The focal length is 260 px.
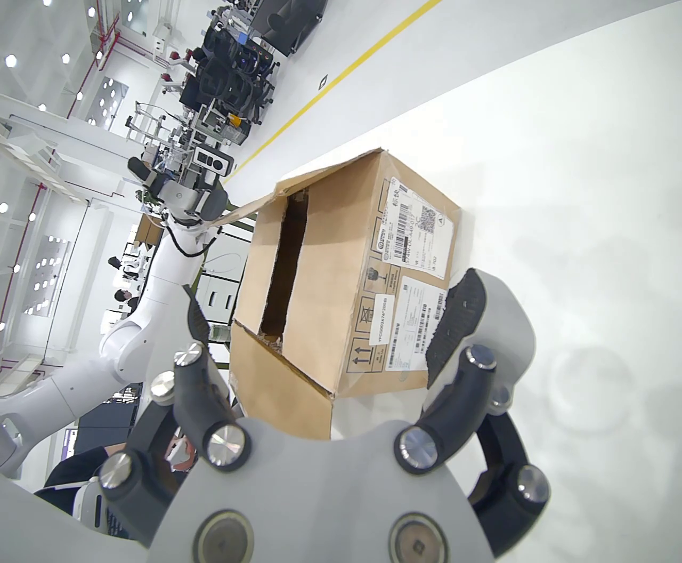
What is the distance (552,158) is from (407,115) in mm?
267

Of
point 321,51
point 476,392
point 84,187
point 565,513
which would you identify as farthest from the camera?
point 84,187

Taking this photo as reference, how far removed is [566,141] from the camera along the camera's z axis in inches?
9.61

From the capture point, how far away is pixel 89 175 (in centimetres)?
502.6

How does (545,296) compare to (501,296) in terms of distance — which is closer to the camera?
(501,296)

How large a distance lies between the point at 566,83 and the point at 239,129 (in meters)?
4.501

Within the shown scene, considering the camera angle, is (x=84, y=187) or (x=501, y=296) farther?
(x=84, y=187)

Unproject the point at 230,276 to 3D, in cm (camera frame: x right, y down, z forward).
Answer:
(-77.8, 6.4, 198.6)

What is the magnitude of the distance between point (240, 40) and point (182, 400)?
15.874 ft

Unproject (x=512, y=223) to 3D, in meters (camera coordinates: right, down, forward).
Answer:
(0.206, -0.051, 0.275)

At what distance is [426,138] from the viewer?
40.0 centimetres

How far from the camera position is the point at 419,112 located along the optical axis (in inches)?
16.69

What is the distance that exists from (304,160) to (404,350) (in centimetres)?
217.8

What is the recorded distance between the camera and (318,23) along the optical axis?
2872 mm

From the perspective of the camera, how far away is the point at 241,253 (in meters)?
2.025

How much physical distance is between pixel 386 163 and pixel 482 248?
0.163m

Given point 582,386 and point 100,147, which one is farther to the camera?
point 100,147

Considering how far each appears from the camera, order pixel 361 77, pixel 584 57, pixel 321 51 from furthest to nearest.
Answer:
pixel 321 51, pixel 361 77, pixel 584 57

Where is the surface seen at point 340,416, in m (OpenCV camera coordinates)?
(0.018, 0.251, 0.423)

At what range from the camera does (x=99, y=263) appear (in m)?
5.081

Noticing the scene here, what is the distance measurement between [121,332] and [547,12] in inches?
66.03

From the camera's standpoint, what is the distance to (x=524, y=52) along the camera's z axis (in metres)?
0.859

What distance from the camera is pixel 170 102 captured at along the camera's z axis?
5.069 metres
